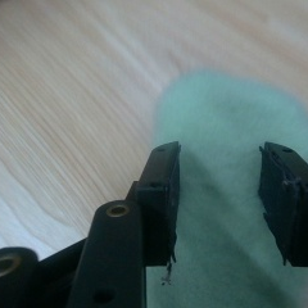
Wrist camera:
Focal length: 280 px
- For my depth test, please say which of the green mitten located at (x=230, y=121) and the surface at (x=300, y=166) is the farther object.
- Farther: the green mitten located at (x=230, y=121)
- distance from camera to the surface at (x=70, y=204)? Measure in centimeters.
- The depth is 12.8 centimeters.
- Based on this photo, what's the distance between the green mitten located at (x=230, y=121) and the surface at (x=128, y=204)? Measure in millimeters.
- It's about 67 millimeters.
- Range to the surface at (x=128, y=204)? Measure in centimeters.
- 7.3 centimeters from the camera.
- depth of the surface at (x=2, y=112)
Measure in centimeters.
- Somewhere near 15.0 centimeters.
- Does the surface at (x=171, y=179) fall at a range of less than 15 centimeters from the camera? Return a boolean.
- true
